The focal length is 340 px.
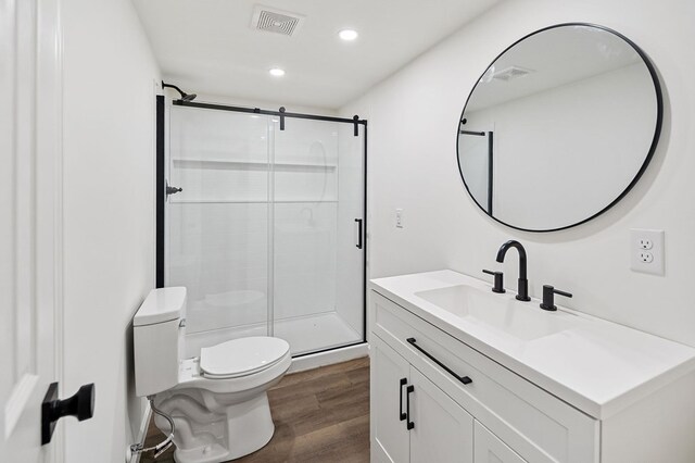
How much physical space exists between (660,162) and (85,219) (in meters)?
1.80

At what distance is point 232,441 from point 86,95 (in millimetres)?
1717

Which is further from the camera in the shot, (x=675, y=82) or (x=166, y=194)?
(x=166, y=194)

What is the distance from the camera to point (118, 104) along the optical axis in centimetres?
139

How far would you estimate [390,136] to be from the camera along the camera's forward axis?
2.54 metres

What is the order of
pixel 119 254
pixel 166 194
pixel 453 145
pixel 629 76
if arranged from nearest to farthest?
pixel 629 76, pixel 119 254, pixel 453 145, pixel 166 194

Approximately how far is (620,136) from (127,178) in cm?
199

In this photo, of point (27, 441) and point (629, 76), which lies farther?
point (629, 76)

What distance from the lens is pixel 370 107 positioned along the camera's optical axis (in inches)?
112

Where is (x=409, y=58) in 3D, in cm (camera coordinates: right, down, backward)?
(41, -114, -221)

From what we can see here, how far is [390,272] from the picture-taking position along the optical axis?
2.58 metres

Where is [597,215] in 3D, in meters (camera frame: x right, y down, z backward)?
(0.91, -0.06, -1.22)

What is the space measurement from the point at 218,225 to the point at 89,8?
1949 mm

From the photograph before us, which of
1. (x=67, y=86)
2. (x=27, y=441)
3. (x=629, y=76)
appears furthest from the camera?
(x=629, y=76)

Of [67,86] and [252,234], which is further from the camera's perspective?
[252,234]

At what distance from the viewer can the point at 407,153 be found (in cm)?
232

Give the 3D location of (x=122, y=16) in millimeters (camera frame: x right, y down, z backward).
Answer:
(-959, -913, -1429)

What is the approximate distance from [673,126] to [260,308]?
2.76 metres

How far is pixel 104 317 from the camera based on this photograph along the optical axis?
3.92 feet

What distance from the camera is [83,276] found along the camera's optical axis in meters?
1.00

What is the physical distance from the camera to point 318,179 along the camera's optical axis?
3.12m

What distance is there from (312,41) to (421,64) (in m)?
0.70

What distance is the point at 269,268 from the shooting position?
9.77ft
